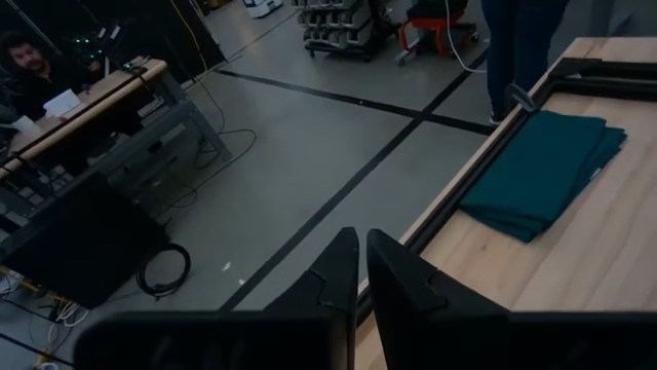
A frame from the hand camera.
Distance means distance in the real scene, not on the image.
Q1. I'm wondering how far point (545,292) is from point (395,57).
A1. 3071 mm

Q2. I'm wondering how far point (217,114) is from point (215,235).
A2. 1911 mm

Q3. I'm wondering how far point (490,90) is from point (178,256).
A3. 2101 mm

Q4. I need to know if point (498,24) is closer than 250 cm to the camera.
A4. Yes

